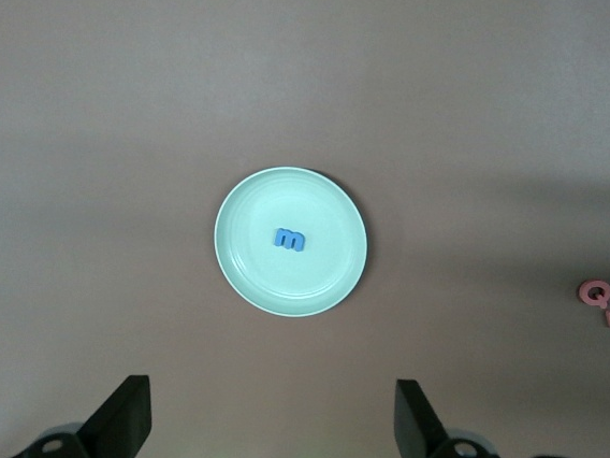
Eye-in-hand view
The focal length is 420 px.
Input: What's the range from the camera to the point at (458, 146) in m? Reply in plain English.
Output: From where the picture was taken, the point at (458, 146) is about 0.495m away.
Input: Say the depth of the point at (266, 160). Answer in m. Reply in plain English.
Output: In camera coordinates, the point at (266, 160) has a depth of 0.539m.
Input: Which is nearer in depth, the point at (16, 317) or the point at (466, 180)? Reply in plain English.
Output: Comparing how far the point at (16, 317) and the point at (466, 180) are from the camera, the nearer is the point at (466, 180).
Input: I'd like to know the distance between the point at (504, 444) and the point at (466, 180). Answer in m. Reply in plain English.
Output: The point at (466, 180) lies at a distance from the point at (504, 444) of about 0.381m.
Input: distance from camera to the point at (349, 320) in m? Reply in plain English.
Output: Seen from the camera, the point at (349, 320) lies at a depth of 0.572m.
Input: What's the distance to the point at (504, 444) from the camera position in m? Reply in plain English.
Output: The camera is separated from the point at (504, 444) by 0.578m.
